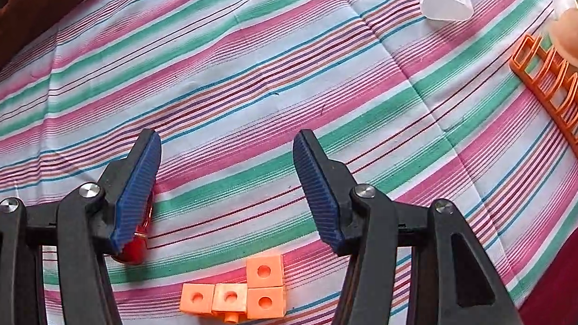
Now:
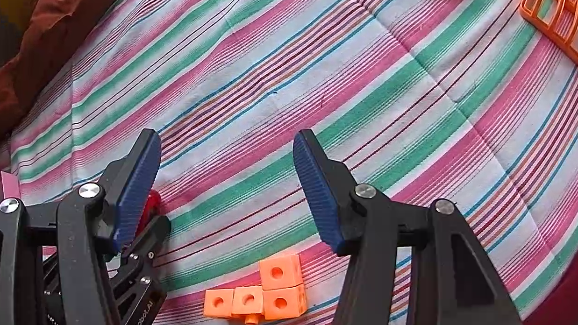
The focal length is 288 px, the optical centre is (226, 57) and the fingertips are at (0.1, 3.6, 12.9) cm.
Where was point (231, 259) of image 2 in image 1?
[213, 253]
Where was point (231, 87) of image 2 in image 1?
[231, 81]
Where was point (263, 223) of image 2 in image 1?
[250, 220]
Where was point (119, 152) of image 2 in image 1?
[98, 128]
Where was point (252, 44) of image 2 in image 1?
[258, 44]
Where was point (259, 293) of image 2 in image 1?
[243, 291]
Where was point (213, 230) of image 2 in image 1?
[195, 221]
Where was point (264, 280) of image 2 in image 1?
[250, 278]
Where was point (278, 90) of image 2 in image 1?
[280, 92]
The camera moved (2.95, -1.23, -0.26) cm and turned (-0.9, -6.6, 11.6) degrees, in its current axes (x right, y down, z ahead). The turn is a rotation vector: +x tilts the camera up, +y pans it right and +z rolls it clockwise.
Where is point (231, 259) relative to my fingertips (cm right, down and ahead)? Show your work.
Same point in image 1: (213, 253)
Lens distortion: too large to triangulate
Depth ~ 15.6 cm
Right of the camera ~ 0.3 cm
Down from the camera ~ 13.4 cm
Offset = (right, down, depth) - fingertips = (0.3, 13.4, 15.6) - (0.1, 3.6, 12.9) = (0.2, 9.8, 2.7) cm
Between the fingers? no
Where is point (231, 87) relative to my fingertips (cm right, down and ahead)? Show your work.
Same point in image 1: (231, 81)
Lens distortion: small
With the camera's turn undone = (231, 81) rotated by (0.9, 6.6, -11.6) degrees = (268, 72)
Parallax in x = 268 - 231 = 37 px
Pixels from centre = 268 - 226 = 42 px
Depth = (focal length * move right - pixels from centre * move ahead) / parallax = (288 * 2.95 - 42 * (-0.26)) / 37 = (849.6 - (-10.92)) / 37 = 860.52 / 37 = 23.3 cm
Right of the camera = (x - centre x) * depth / focal length = (231 - 226) * 23.3 / 288 = 0.4 cm
Down from the camera = (y - centre y) * depth / focal length = (87 - 57) * 23.3 / 288 = 2.4 cm
Offset = (right, down, depth) - fingertips = (0.4, 2.4, 23.3) - (0.1, 3.6, 12.9) = (0.3, -1.2, 10.4) cm
Between the fingers? no
